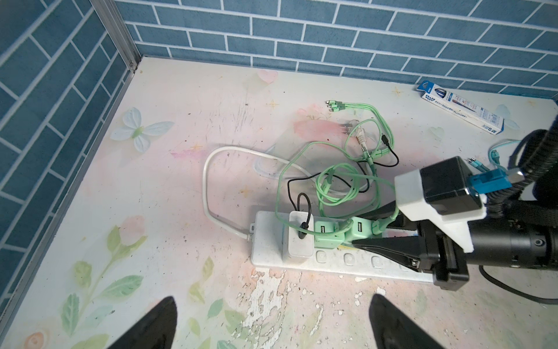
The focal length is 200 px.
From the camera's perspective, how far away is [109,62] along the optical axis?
1.542 ft

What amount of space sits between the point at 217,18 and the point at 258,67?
0.139 meters

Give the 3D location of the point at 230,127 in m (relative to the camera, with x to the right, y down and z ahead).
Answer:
(-0.090, -0.125, 0.420)

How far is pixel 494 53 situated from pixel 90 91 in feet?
3.093

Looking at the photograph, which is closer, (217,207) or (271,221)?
(271,221)

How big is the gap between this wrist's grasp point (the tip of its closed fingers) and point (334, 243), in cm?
18.9

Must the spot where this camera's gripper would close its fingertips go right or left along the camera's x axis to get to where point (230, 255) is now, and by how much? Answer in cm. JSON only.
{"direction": "left", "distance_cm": 6.4}

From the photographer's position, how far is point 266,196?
35.9cm

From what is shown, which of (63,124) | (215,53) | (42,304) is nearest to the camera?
(42,304)

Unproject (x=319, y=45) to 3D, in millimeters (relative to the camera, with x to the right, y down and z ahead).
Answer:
(120, -339, 487)

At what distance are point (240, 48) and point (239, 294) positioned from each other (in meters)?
0.533

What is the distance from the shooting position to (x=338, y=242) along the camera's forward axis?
0.846 feet

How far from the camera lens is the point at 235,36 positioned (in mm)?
483

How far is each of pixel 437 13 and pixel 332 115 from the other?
0.950 ft

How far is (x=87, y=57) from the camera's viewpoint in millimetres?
413

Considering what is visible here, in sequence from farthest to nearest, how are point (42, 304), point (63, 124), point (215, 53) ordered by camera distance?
point (215, 53) > point (63, 124) > point (42, 304)

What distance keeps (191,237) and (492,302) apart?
1.618ft

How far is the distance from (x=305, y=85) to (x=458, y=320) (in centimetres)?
51.5

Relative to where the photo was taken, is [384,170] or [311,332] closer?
[311,332]

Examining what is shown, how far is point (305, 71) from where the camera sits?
1.799 feet

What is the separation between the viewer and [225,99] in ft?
1.487

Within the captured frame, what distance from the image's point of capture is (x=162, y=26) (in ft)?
1.546

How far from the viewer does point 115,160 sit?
14.54 inches

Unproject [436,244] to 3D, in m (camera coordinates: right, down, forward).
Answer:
(0.163, 0.049, 0.192)

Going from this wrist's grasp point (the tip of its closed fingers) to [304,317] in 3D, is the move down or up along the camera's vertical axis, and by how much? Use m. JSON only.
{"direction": "down", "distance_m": 0.121}

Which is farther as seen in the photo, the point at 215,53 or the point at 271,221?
the point at 215,53

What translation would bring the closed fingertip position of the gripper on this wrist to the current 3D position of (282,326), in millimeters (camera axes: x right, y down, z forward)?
(17, 129, 183)
